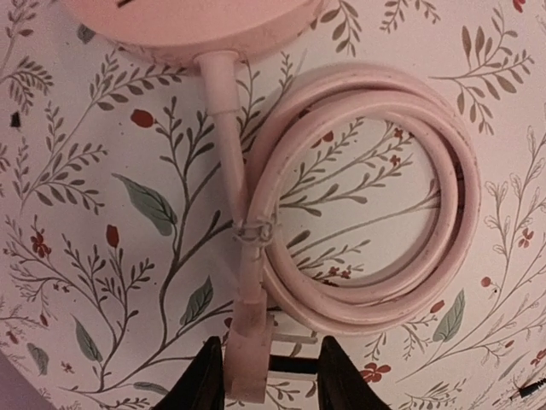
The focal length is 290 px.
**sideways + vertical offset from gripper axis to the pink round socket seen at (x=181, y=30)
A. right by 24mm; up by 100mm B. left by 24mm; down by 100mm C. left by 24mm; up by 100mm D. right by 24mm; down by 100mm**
C

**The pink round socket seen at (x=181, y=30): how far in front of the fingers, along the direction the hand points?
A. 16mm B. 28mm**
A

